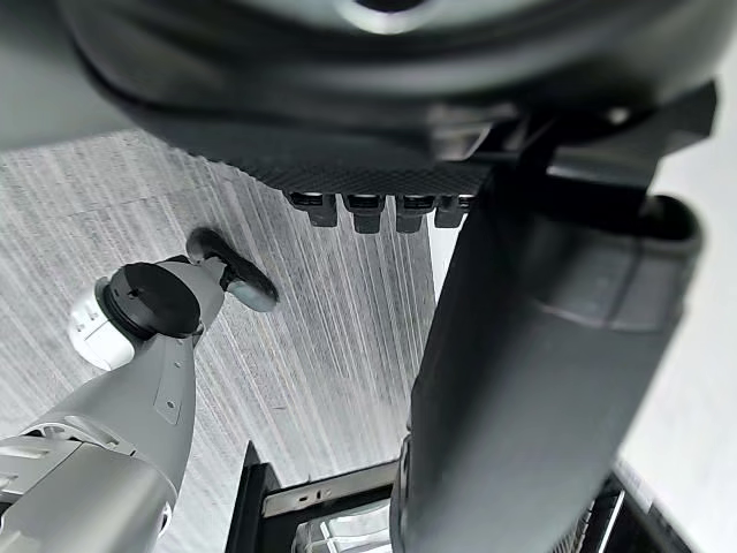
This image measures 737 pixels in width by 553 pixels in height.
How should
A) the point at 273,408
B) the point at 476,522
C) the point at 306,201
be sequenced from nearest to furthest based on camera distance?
the point at 476,522 → the point at 306,201 → the point at 273,408

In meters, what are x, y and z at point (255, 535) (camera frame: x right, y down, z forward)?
(-0.124, 0.231, 0.324)

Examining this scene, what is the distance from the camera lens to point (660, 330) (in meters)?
0.04

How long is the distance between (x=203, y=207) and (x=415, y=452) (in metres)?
0.66

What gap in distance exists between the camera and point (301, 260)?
2.267ft

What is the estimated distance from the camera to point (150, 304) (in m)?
0.33

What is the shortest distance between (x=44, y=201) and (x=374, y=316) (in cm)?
62.2

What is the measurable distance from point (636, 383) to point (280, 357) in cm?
79.6

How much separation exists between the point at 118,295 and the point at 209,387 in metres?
0.54

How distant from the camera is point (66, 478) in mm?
209

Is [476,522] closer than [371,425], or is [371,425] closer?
[476,522]

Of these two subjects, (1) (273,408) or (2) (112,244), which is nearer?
(2) (112,244)

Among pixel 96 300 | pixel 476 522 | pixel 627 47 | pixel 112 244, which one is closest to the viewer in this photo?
pixel 627 47

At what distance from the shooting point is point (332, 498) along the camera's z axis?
380 mm

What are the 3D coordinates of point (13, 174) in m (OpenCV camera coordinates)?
(-0.598, -0.189, 0.533)

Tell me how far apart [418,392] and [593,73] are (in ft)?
0.20

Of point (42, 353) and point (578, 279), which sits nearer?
point (578, 279)

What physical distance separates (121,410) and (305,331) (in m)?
0.52

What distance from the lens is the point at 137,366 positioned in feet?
0.94

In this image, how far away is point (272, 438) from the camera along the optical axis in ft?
2.88

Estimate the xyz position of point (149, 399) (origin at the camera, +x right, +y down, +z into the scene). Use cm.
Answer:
(-18.9, 8.5, 27.3)

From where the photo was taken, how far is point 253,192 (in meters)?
0.61

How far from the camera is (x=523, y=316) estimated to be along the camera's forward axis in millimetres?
47
